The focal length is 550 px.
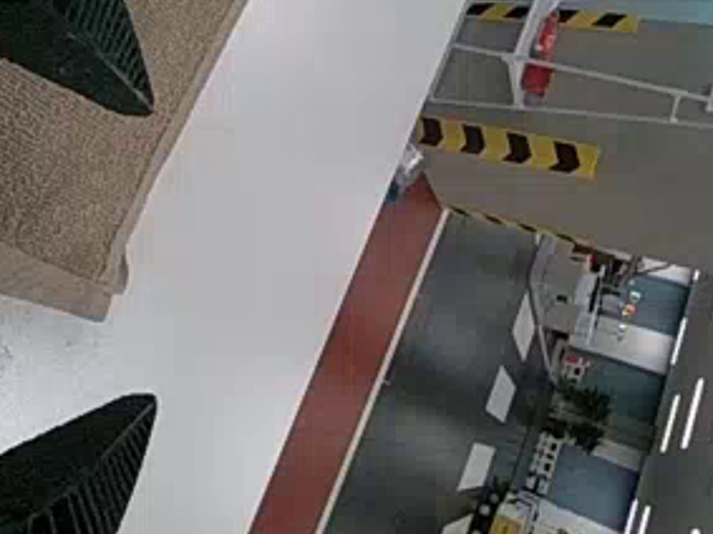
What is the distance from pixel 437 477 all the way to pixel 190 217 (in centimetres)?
488.1

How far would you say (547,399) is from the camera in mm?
11321

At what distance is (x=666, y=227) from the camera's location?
221.6 cm

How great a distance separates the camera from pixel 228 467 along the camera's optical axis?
38.3cm

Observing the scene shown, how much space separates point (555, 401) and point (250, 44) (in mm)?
13654

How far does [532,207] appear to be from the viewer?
2557mm

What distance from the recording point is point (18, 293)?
21.7cm

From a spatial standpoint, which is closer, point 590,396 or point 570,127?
point 570,127

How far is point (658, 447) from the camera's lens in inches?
446.24

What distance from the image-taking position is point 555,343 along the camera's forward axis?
390.94 inches

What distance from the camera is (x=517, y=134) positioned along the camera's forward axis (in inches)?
84.43

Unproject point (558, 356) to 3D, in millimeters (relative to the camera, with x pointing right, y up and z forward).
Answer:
(4020, -1780, 10811)

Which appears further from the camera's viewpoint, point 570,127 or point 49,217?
point 570,127

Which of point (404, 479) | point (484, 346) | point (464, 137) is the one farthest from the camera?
point (484, 346)

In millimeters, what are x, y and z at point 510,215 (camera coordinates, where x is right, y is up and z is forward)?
(778, 262, 2736)

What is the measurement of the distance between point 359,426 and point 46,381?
2.76m

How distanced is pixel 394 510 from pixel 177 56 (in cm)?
402.0

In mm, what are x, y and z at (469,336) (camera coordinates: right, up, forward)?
(939, -571, 4513)

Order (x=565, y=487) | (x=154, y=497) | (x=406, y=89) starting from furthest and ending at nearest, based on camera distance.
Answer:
(x=565, y=487) → (x=406, y=89) → (x=154, y=497)

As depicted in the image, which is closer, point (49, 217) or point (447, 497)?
point (49, 217)

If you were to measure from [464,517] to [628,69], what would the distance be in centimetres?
606.5

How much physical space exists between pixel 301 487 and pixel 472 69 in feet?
6.54

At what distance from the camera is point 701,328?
10.06 meters
